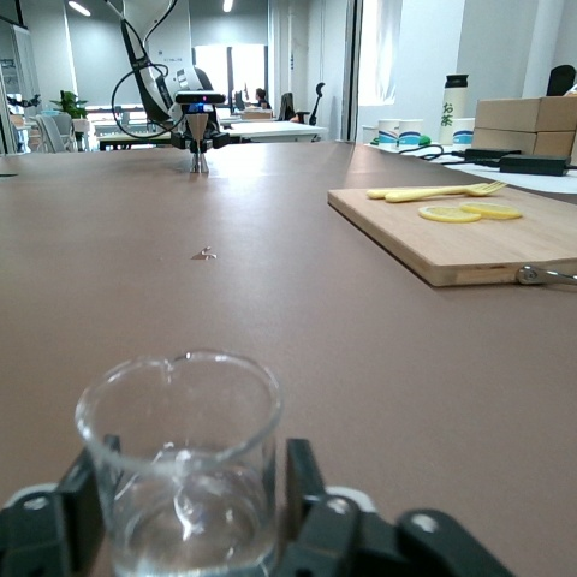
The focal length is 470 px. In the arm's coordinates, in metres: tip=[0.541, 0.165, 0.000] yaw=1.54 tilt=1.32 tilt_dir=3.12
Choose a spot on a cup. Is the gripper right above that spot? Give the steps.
Cup: at (176, 429)
Going straight down, the gripper lands at: (203, 459)
Gap right in the picture ≈ -0.010 m
Gap up in the picture ≈ 0.014 m
Picture right, in the arm's axes = (cos(yaw), sin(yaw)) = (cos(1.54), sin(1.54)) = (0.031, 1.000)
Picture up, in the arm's axes = (-sin(yaw), cos(yaw)) = (-1.000, 0.031)
Move = gap right × picture right + gap up × picture up = -0.010 × (0.031, 1.000) + 0.014 × (-1.000, 0.031) = (-0.014, -0.010) m
New position = tip + move = (0.541, 0.165) + (-0.014, -0.010) = (0.527, 0.155) m
Distance to move = √((-0.014)² + (-0.010)²) = 0.017 m
Lined up (within 0.02 m)? 0.017 < 0.02, so yes
